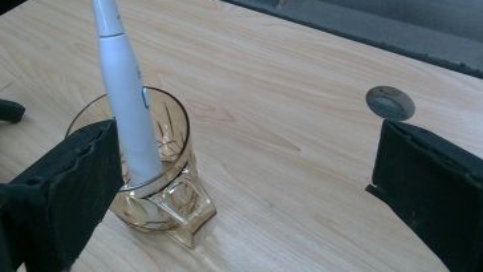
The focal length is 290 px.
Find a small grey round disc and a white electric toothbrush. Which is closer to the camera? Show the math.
Small grey round disc: pixel (389, 101), depth ~ 31.7 cm
White electric toothbrush: pixel (124, 86), depth ~ 17.4 cm
Comparison: 17.4 < 31.7
Closer to the camera: white electric toothbrush
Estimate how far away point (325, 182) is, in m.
0.26
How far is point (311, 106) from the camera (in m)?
0.31
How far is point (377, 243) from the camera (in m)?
0.23
